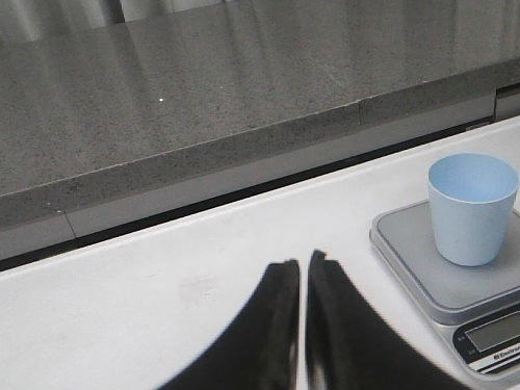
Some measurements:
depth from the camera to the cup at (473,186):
472 millimeters
